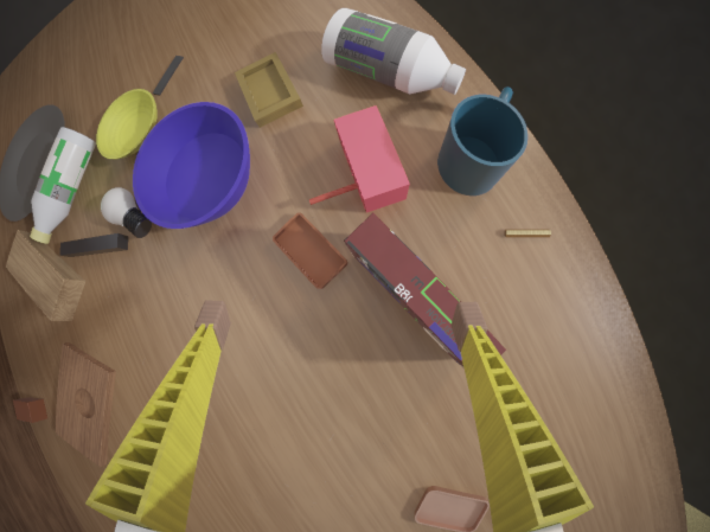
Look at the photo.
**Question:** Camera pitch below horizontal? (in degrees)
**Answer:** Roughly 83°

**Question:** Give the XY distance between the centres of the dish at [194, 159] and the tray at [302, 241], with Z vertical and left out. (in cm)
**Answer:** Roughly 15 cm

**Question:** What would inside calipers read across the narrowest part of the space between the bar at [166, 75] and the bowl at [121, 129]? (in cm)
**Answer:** Roughly 2 cm

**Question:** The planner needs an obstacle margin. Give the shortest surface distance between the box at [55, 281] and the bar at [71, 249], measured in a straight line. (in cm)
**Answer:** Roughly 1 cm

